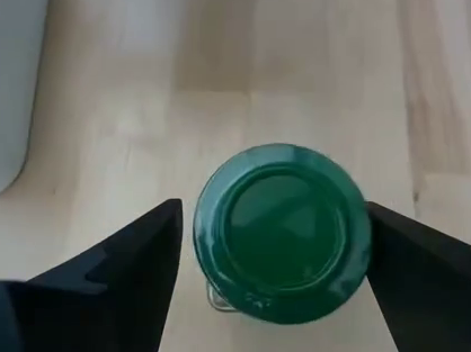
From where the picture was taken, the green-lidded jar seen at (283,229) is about 8cm away.
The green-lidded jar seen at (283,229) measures 4cm across.
